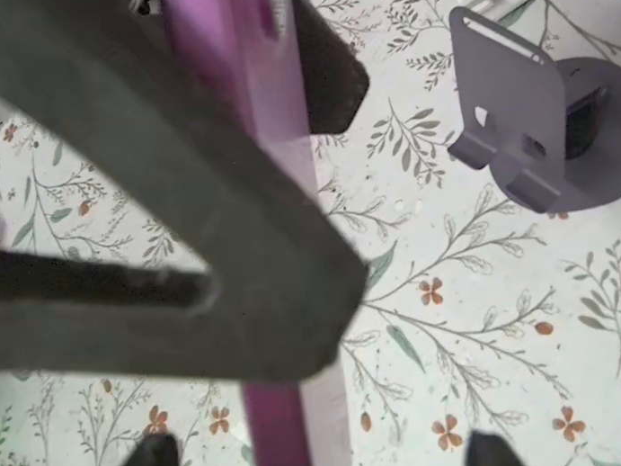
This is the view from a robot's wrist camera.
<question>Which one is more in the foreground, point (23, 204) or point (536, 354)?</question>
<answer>Looks like point (536, 354).</answer>
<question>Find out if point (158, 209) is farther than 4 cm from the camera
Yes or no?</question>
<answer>yes</answer>
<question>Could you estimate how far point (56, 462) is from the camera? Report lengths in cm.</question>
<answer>41.7 cm.</answer>
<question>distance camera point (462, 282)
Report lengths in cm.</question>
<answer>Approximately 31.7 cm.</answer>
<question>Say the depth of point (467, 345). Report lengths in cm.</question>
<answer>The camera is 30.8 cm from point (467, 345).</answer>
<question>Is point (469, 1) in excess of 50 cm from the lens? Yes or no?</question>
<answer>no</answer>
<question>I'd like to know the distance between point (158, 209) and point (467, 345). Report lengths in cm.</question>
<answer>26.8 cm</answer>
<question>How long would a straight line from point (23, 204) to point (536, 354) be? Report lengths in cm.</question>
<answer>The distance is about 42.5 cm.</answer>
